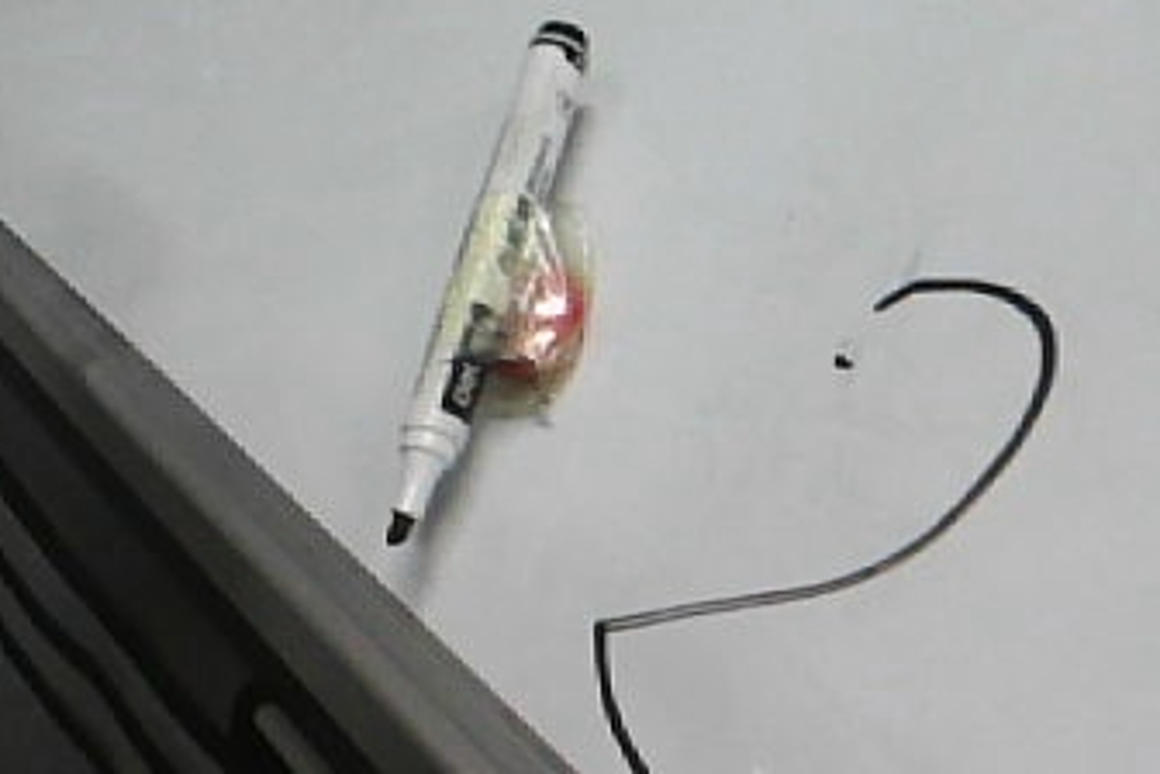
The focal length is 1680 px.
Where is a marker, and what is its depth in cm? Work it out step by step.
Pixel: (523, 164)
Edges: (395, 545), (575, 30)
Apparent size = sqrt((575 - 395)^2 + (545 - 30)^2) = 546 px
Physical size ≈ 13.3 cm
Depth = focal length * physical size / apparent size = 1680 * 13.3 / 546 = 40.9 cm
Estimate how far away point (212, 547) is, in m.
0.455
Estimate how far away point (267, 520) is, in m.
0.432
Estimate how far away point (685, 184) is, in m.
0.393
